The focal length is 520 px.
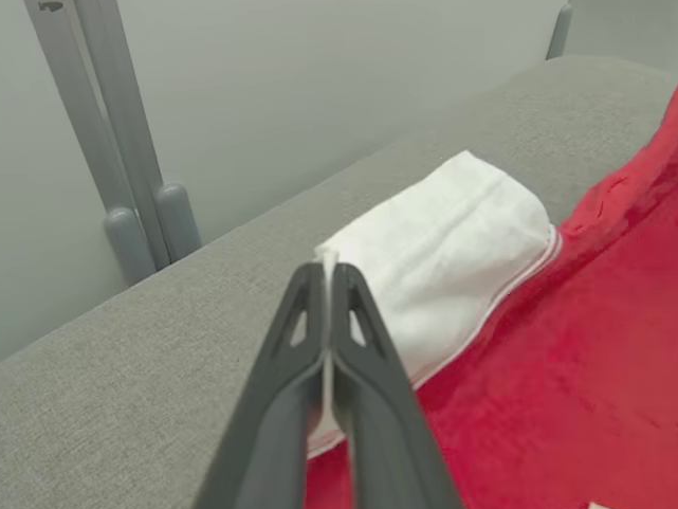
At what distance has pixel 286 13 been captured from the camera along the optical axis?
1.953ft

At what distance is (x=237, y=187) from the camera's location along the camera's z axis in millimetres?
695

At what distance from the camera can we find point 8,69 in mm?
436

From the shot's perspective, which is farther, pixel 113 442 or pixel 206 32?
pixel 206 32

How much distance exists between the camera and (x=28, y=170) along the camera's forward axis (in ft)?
1.62

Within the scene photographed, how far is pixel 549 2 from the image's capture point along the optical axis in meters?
0.95

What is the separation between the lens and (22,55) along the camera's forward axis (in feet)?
1.44

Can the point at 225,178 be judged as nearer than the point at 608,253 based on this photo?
No

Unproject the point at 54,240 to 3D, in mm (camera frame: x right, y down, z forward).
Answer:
(-319, -16, 555)

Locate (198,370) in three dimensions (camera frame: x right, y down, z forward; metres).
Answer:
(-0.084, 0.070, 0.304)

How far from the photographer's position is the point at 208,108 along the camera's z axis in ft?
1.96

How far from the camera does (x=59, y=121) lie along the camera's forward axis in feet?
1.61

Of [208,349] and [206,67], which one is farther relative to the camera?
[206,67]

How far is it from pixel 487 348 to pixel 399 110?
0.59m

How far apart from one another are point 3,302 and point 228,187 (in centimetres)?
30.2

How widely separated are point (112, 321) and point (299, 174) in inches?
18.29

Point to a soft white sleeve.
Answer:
[456,249]

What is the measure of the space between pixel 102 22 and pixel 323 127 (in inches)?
13.35
